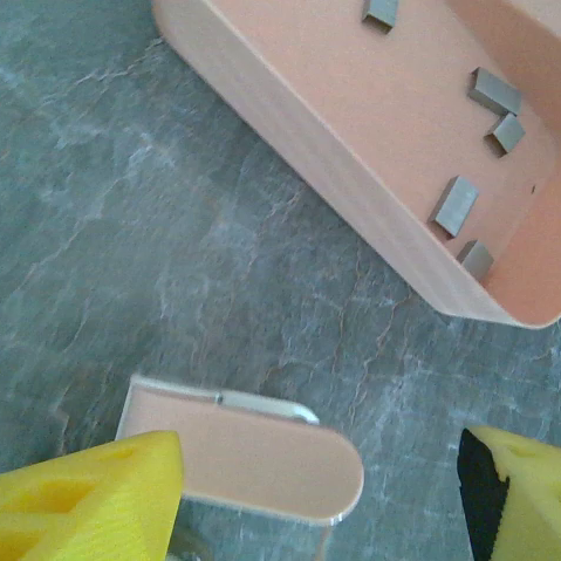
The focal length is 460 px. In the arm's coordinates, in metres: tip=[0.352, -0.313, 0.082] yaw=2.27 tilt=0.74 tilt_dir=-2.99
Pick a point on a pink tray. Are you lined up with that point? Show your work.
Pink tray: at (364, 109)
Spot straight below the gripper: (283, 435)
Gap right in the image ≈ 0.048 m
Gap up in the image ≈ 0.118 m
Image right, in the arm's axes = (cos(yaw), sin(yaw)) = (cos(2.27), sin(2.27)) = (-0.644, 0.765)
Image up, in the arm's axes = (-sin(yaw), cos(yaw)) = (-0.765, -0.644)
Move = gap right × image right + gap up × image up = 0.048 × (-0.644, 0.765) + 0.118 × (-0.765, -0.644) = (-0.121, -0.039) m
Goal = tip + move = (0.352, -0.313) + (-0.121, -0.039) = (0.231, -0.352) m
Length of the move = √((-0.121)² + (-0.039)²) = 0.127 m
Lined up (within 0.02 m)? 0.127 ≥ 0.02, so no
